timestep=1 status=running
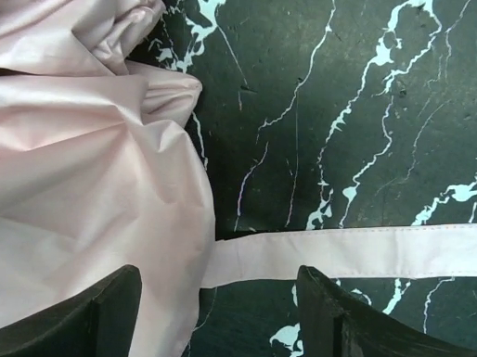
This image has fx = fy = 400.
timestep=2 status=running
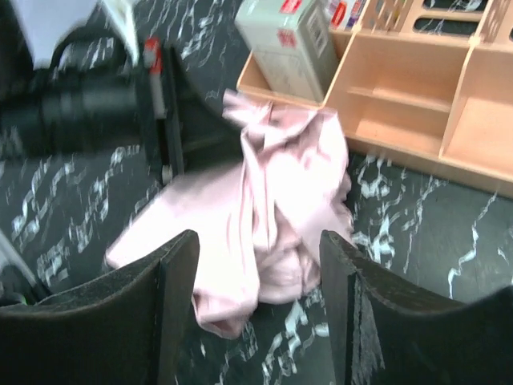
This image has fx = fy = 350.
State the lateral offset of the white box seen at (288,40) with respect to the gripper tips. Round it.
right by 2cm
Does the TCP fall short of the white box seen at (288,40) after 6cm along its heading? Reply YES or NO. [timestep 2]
YES
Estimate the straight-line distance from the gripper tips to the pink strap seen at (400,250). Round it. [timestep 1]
12cm
